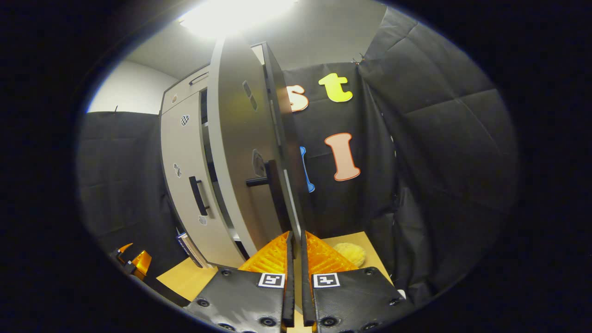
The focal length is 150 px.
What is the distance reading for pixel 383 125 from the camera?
690 mm

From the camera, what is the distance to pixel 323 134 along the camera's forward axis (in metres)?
0.785

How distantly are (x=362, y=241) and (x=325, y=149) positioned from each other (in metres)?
0.597

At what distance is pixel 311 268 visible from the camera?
7.6 centimetres

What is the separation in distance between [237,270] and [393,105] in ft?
2.641

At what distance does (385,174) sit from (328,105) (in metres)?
0.551

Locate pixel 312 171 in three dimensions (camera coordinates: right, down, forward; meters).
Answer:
(0.085, 0.010, 0.799)

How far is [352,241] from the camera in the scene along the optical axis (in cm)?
66.2

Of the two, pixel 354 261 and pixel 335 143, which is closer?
pixel 354 261

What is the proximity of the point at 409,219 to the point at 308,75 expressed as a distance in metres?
1.154

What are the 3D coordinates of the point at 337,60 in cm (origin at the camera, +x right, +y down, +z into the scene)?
(31.3, -93.9, 81.1)

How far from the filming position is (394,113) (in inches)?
21.99

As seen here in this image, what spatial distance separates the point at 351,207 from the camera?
78.6 cm

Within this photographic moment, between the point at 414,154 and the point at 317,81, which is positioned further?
the point at 317,81

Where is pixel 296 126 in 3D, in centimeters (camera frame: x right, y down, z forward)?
(0.0, -27.9, 80.3)

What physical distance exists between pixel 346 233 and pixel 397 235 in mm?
324

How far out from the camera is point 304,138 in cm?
79.8

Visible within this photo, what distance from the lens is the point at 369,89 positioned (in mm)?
704

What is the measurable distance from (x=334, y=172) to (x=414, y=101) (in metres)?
0.571

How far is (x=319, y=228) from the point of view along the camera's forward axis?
81.2cm
